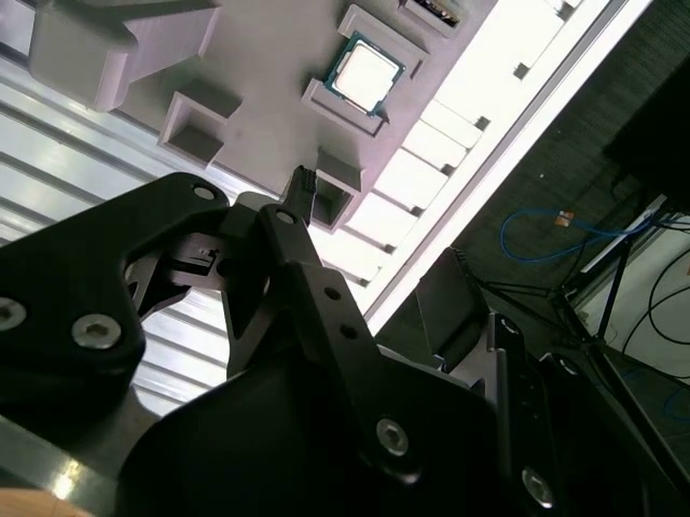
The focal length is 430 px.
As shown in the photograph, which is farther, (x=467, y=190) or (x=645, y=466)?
(x=467, y=190)

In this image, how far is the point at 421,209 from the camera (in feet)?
1.102

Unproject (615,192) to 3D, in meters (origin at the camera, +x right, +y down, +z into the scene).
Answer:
(0.787, -0.186, 1.226)

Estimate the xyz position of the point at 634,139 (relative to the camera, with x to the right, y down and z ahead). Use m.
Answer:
(0.752, -0.303, 1.092)

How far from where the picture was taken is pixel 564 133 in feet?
3.745

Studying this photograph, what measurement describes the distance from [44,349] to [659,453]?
1112mm

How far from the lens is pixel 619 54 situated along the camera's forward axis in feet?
3.388

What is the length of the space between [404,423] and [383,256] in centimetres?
29.2

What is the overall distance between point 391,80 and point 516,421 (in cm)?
23.3

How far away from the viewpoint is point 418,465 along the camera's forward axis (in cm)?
6.3

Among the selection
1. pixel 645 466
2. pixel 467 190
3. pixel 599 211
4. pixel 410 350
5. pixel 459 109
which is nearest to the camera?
pixel 645 466

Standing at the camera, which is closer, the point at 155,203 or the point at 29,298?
the point at 29,298

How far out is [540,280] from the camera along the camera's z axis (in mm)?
1405

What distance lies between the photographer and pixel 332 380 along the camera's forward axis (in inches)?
2.80

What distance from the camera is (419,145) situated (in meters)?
0.306

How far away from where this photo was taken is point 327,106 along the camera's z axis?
27.7 cm

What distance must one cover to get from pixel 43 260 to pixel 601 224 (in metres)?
1.478

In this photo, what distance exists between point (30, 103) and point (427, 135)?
0.280 m

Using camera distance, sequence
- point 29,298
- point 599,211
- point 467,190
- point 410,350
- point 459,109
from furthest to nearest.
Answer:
point 410,350 > point 599,211 > point 467,190 > point 459,109 > point 29,298

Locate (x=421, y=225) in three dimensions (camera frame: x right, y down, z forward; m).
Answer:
(0.062, -0.025, 0.342)

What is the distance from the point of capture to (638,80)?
1.062 meters

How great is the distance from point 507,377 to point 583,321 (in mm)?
1404

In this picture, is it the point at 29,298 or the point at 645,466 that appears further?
the point at 645,466
